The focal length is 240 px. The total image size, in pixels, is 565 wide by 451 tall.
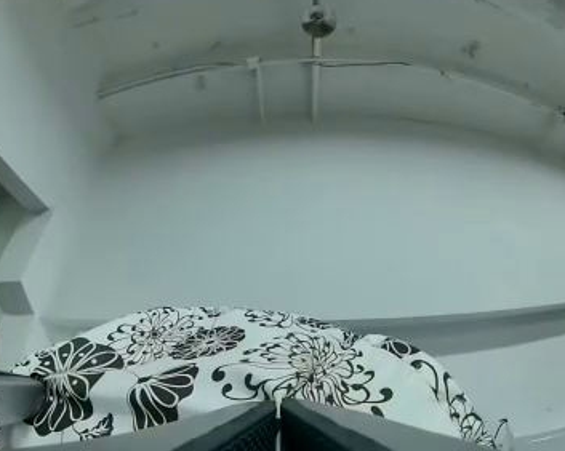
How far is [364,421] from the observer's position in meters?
0.067

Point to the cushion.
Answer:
(252, 354)

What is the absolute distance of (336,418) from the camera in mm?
70

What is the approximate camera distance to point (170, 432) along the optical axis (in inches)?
2.28

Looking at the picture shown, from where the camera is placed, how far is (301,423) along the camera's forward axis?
0.228 ft

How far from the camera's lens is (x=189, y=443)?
52 mm

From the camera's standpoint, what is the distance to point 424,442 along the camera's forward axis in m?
0.049
